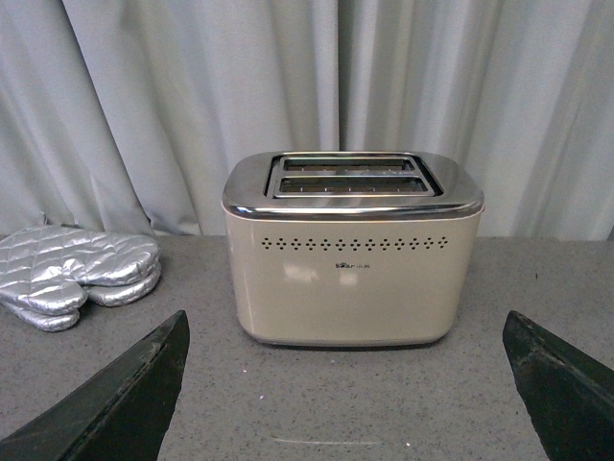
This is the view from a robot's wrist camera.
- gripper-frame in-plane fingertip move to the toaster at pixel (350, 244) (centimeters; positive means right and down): (3.0, 10.9)
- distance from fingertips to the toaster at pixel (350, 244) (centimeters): 24.4
